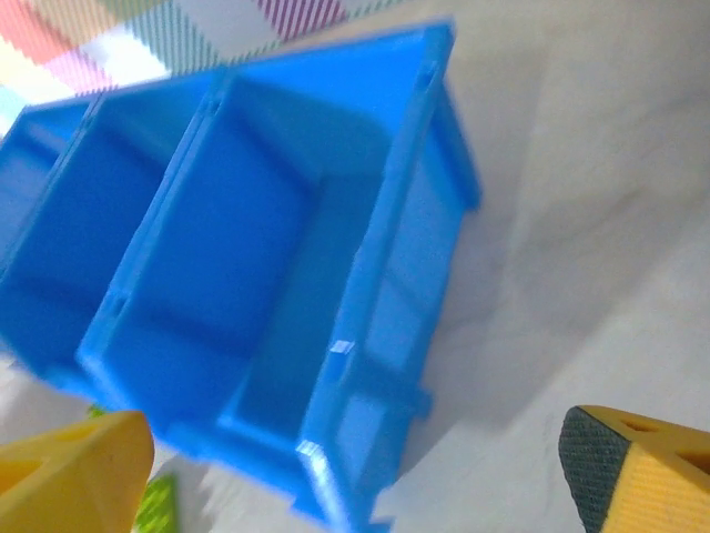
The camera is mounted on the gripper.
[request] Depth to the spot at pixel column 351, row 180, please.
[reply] From the lens, the spot at pixel column 351, row 180 is about 34.4 centimeters away.
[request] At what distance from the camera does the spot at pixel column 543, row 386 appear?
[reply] In camera coordinates, the spot at pixel column 543, row 386 has a depth of 22.7 centimeters.
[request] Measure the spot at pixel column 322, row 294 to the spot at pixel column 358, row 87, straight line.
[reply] The vector from the spot at pixel column 322, row 294 to the spot at pixel column 358, row 87 has a length of 14.0 centimeters.
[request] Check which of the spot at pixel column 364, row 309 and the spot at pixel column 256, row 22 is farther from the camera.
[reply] Between the spot at pixel column 364, row 309 and the spot at pixel column 256, row 22, the more distant from the lens is the spot at pixel column 256, row 22.
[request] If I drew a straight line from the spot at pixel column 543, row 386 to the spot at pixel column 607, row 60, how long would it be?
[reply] A straight line from the spot at pixel column 543, row 386 to the spot at pixel column 607, row 60 would be 22.1 centimeters long.
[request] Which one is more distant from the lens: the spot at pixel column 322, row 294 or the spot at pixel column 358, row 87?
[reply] In this photo, of the spot at pixel column 322, row 294 and the spot at pixel column 358, row 87, the more distant one is the spot at pixel column 322, row 294.
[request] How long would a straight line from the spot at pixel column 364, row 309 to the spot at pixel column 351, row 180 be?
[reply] Measured point to point, the spot at pixel column 364, row 309 and the spot at pixel column 351, row 180 are 19.8 centimeters apart.
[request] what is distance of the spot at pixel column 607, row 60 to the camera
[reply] The depth at the spot at pixel column 607, row 60 is 28.8 centimeters.
